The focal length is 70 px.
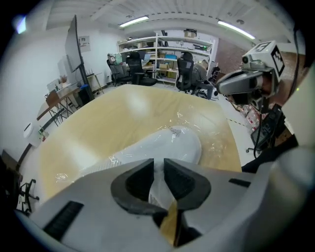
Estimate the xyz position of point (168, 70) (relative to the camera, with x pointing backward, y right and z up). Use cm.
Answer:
(-238.3, 40.8, 199.1)

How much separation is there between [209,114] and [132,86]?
458 mm

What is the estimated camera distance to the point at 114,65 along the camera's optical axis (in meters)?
1.45

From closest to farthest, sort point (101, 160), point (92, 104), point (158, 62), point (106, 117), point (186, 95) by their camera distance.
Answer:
1. point (101, 160)
2. point (106, 117)
3. point (92, 104)
4. point (186, 95)
5. point (158, 62)

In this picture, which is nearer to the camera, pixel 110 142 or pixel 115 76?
pixel 110 142

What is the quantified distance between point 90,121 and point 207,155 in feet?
1.14

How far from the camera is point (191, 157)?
4.73 inches

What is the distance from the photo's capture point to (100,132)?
0.551 feet

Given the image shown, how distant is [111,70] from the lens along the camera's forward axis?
1.50 m

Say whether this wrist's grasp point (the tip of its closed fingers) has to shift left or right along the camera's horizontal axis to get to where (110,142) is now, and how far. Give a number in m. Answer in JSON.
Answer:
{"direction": "left", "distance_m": 0.115}

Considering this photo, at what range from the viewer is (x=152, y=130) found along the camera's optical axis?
18.3 cm

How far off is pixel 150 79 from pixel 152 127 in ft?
6.18

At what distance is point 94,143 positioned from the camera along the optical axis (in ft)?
0.47

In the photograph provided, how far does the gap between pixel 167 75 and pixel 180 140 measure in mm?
3936

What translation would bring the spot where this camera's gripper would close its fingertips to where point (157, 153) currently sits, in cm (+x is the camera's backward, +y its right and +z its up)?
(-1.3, -0.9, 0.2)

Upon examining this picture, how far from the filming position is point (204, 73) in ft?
4.40

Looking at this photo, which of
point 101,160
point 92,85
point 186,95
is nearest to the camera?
point 101,160

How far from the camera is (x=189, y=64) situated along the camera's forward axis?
3.875ft

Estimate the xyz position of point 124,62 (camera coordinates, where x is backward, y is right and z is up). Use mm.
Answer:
(-2047, -1157, 2154)

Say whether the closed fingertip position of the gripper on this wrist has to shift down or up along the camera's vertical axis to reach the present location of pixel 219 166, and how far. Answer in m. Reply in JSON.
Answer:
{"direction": "down", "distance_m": 0.038}

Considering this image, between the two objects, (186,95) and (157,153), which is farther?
(186,95)

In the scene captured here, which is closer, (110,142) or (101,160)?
(101,160)

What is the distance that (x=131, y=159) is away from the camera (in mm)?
114

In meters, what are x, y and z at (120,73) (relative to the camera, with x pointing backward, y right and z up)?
(-1.740, -1.043, 1.426)

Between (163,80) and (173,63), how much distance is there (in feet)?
2.74

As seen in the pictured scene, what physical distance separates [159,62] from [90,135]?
11.115ft

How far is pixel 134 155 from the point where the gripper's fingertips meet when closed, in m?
0.05
